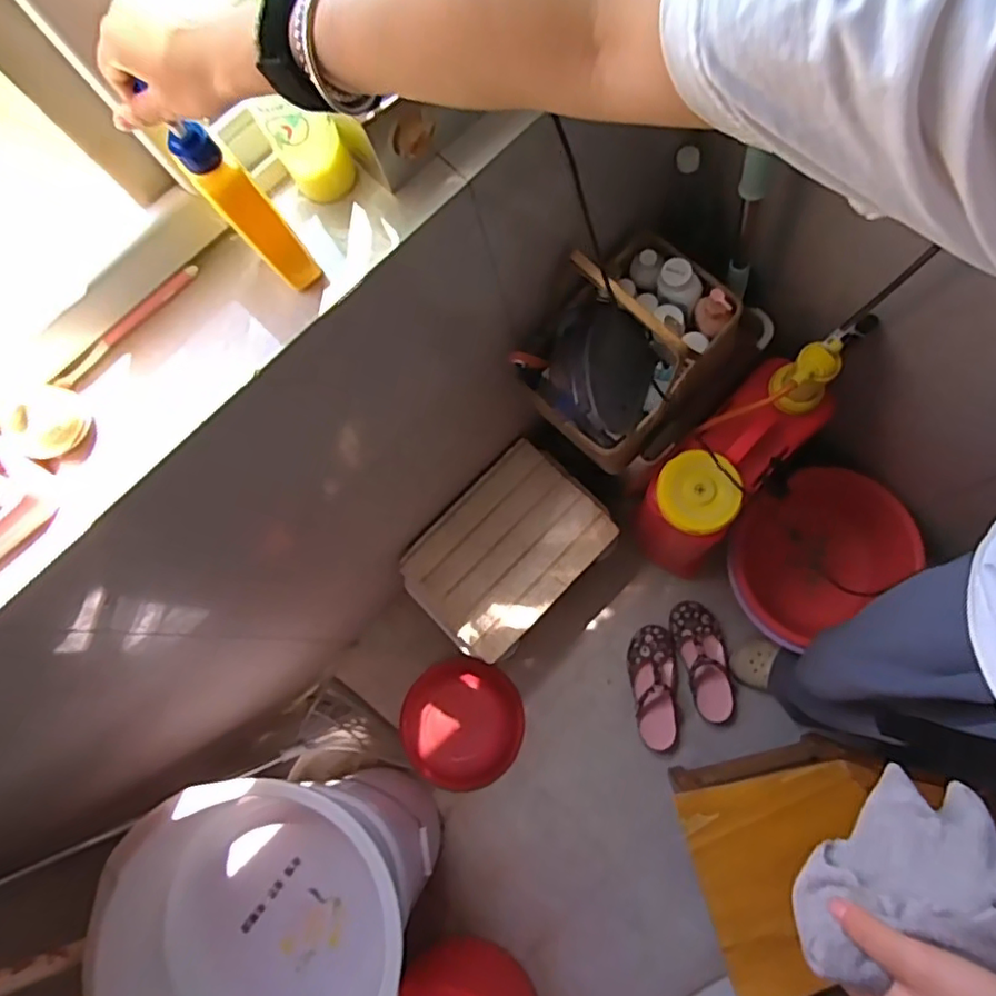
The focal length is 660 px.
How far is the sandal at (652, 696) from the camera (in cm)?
132.0
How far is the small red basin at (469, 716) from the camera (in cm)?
131.5
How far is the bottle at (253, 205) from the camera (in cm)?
53.7
